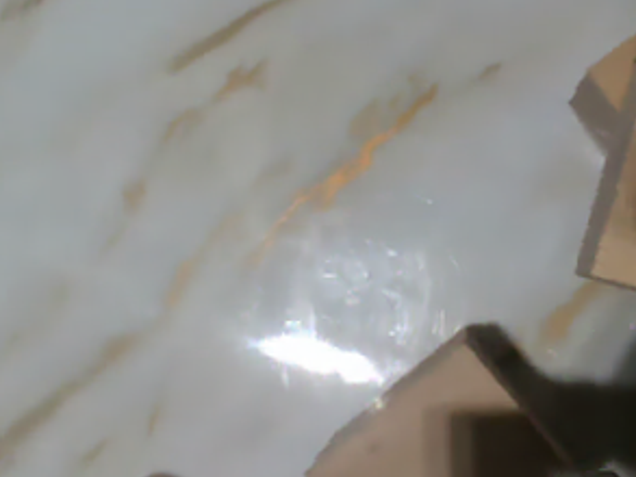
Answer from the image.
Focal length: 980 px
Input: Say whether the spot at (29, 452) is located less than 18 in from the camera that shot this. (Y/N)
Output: Y.
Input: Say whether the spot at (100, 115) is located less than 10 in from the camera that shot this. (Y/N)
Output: N.
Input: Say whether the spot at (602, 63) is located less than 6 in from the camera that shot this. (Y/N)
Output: N.
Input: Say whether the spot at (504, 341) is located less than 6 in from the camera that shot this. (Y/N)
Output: N.
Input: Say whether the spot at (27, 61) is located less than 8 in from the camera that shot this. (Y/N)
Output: N.
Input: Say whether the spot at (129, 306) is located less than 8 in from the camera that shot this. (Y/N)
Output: N.
